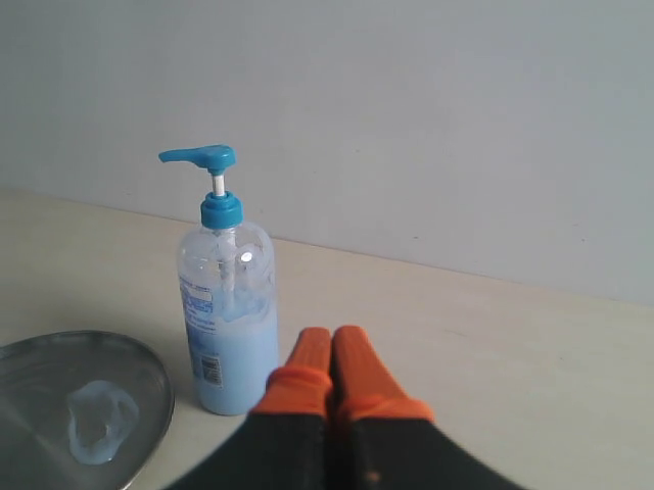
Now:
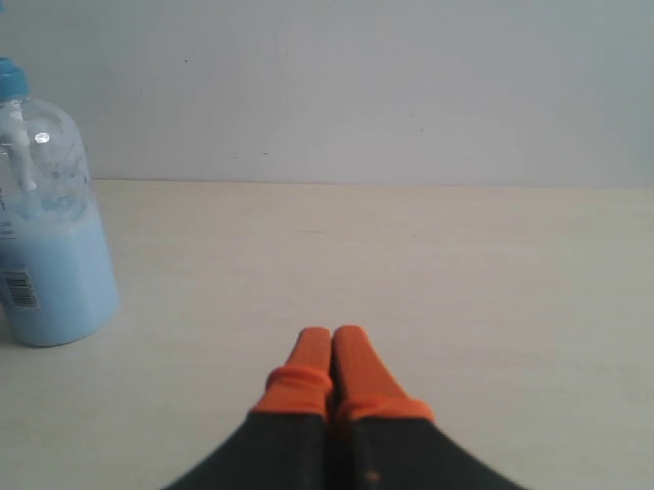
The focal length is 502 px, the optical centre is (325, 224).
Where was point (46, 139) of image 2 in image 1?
[249, 258]
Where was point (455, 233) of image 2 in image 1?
[603, 364]
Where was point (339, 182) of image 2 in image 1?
[484, 276]
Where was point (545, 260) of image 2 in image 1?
out of view
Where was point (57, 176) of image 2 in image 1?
[253, 287]
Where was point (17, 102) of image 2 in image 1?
[233, 229]
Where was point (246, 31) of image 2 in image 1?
[416, 134]
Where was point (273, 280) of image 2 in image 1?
[411, 385]
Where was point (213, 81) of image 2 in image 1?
[377, 172]
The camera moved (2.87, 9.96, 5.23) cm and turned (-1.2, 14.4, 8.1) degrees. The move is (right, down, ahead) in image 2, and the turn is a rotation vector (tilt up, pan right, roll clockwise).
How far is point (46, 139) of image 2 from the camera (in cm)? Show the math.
Match in image 1: (249, 258)
Lens distortion: small
With the camera's turn undone = (249, 258) rotated by (1.2, -14.4, -8.1) degrees = (118, 270)
Parallax in y = 270 − 139 = 131 px
Pixels from centre = 270 − 224 = 46 px
Depth = (focal length × move down − pixels from centre × move ahead) ÷ parallax = (502 × 9.96 − 46 × 5.23) ÷ 131 = (4999.92 − 240.58) ÷ 131 = 4759.34 ÷ 131 = 36.3 cm
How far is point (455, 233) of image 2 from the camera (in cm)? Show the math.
Match in image 1: (603, 364)
Lens distortion: small
With the camera's turn undone = (603, 364) rotated by (1.2, -14.4, -8.1) degrees = (469, 311)
Parallax in y = 311 − 233 = 78 px
Pixels from centre = 311 − 224 = 87 px
Depth = (focal length × move down − pixels from centre × move ahead) ÷ parallax = (502 × 9.96 − 87 × 5.23) ÷ 78 = (4999.92 − 455.01) ÷ 78 = 4544.91 ÷ 78 = 58.3 cm
